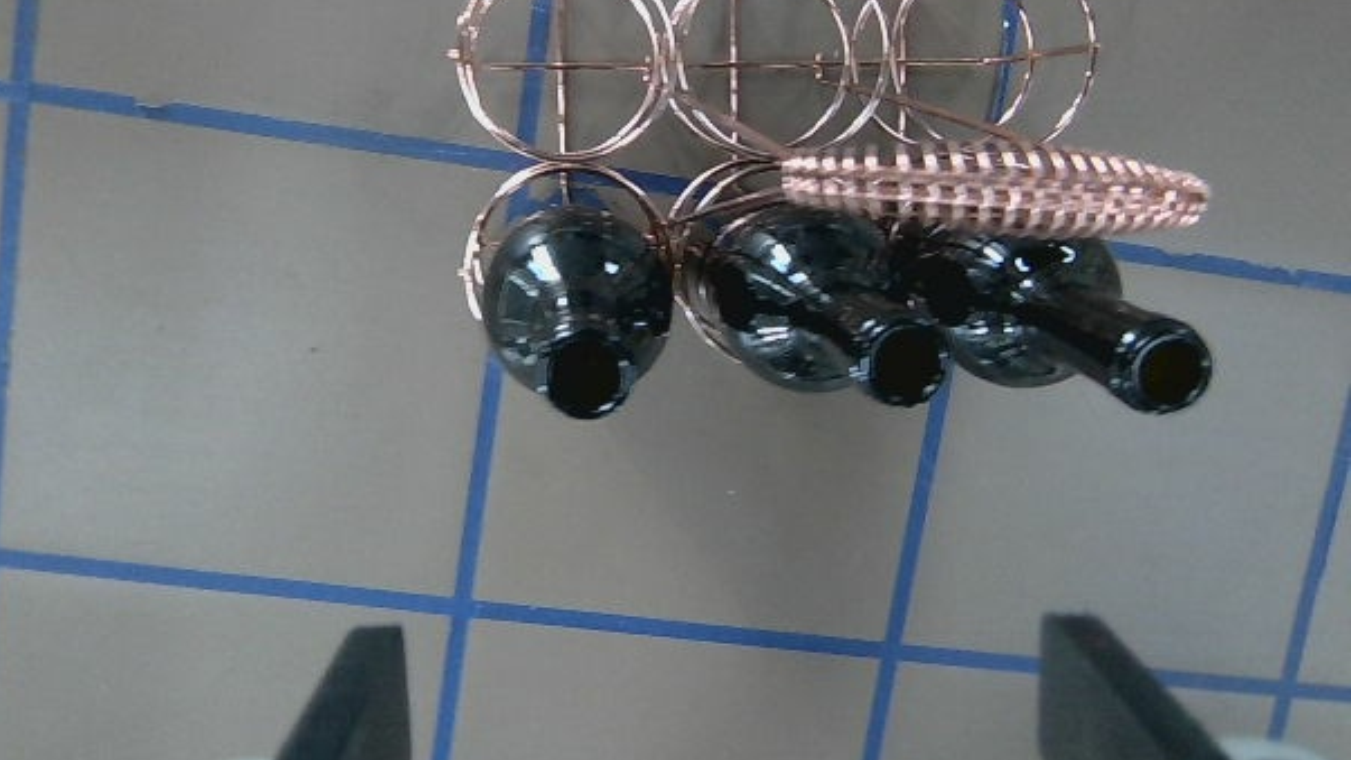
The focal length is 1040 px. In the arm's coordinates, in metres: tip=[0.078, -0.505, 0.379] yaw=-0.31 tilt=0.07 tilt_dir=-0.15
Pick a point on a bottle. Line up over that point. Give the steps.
Bottle: at (581, 263)
Where the gripper would land: (613, 312)
Offset right in the picture ≈ -0.018 m
Offset up in the picture ≈ 0.040 m
Picture right, in the arm's axes = (cos(yaw), sin(yaw)) = (cos(-0.31), sin(-0.31)) = (0.952, -0.305)
Picture up, in the arm's axes = (-sin(yaw), cos(yaw)) = (0.305, 0.952)
Move = offset right × picture right + offset up × picture up = -0.018 × (0.952, -0.305) + 0.040 × (0.305, 0.952) = (-0.005, 0.044) m
Goal = tip + move = (0.078, -0.505) + (-0.005, 0.044) = (0.073, -0.461) m
Distance to move = √((-0.005)² + 0.044²) = 0.044 m
Lined up to begin with (within 0.02 m)? 0.044 ≥ 0.02, so no
